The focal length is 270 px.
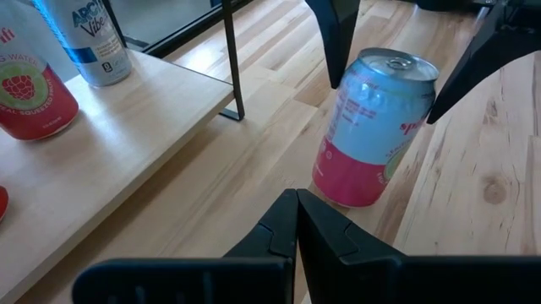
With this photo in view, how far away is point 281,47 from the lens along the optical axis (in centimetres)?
44.8

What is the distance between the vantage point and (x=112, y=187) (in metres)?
0.227

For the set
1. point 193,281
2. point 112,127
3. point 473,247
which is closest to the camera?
point 193,281

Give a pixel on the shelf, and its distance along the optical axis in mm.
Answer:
(111,136), 266 mm

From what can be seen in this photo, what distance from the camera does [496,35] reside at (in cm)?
12.5

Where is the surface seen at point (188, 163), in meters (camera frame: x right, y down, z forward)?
(-0.091, 0.010, 0.298)

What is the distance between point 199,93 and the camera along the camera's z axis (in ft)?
0.999

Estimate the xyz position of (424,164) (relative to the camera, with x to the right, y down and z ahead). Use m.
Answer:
(0.158, 0.010, 0.283)

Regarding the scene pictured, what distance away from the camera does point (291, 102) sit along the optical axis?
1.171ft

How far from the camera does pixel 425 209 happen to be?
24.9 centimetres

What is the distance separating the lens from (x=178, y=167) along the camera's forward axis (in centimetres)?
29.5

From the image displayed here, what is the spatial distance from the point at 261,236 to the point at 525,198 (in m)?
0.302

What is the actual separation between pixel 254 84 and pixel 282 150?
0.427ft

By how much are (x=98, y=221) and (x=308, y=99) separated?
0.875ft

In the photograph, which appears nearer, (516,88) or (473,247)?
(473,247)

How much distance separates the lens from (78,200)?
8.63 inches

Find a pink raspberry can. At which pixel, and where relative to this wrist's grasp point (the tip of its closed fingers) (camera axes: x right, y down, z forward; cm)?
[30, 94], offset (-21.9, -7.1, 12.4)

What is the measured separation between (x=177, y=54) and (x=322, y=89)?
0.823 ft

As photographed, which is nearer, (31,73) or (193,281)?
(193,281)

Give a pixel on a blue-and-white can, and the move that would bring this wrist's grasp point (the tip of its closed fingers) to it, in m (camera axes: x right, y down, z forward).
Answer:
[89, 42], offset (-0.200, -0.135, 0.172)
